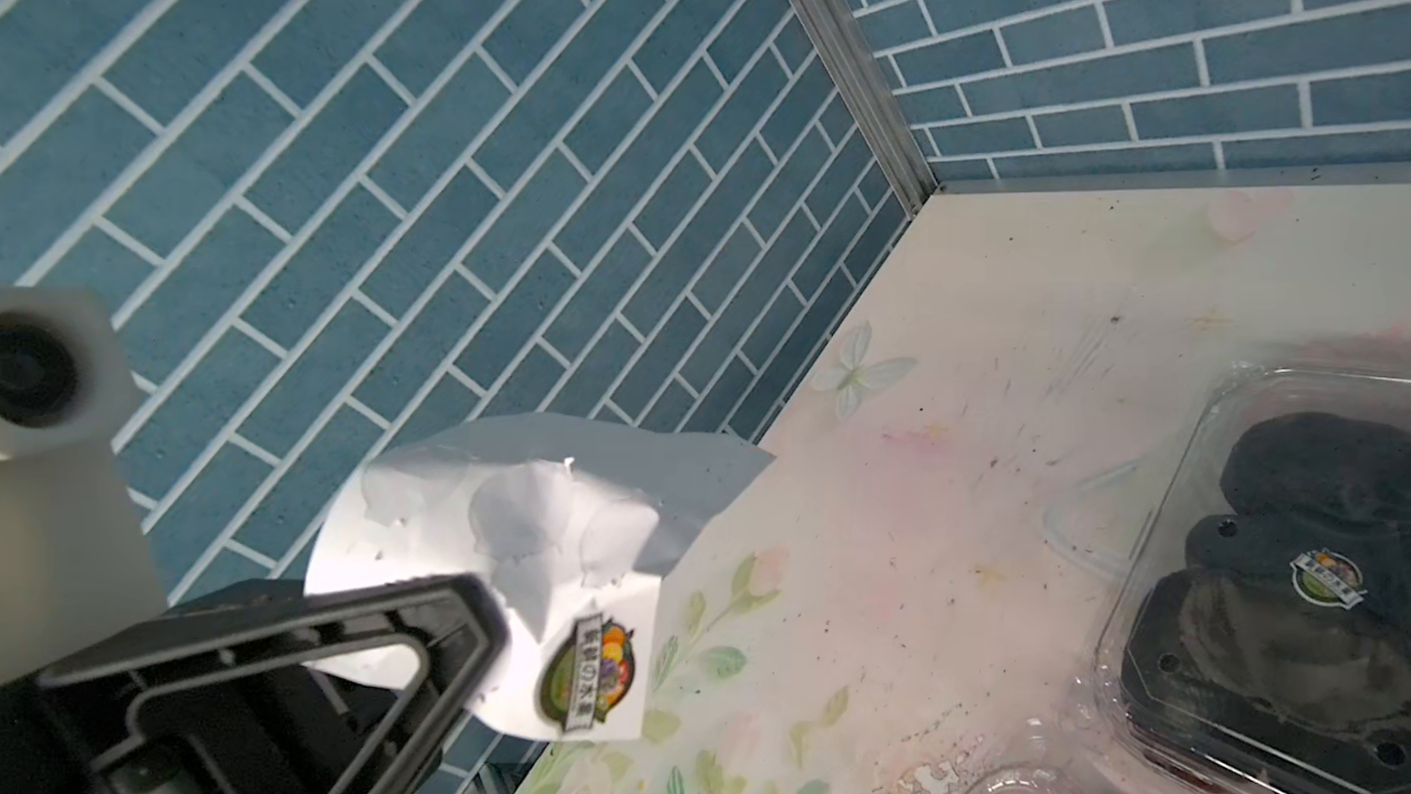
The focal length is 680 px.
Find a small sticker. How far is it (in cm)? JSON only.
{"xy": [588, 676], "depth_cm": 12.1}
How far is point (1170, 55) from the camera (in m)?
0.506
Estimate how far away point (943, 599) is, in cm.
46.8
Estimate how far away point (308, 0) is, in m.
0.445
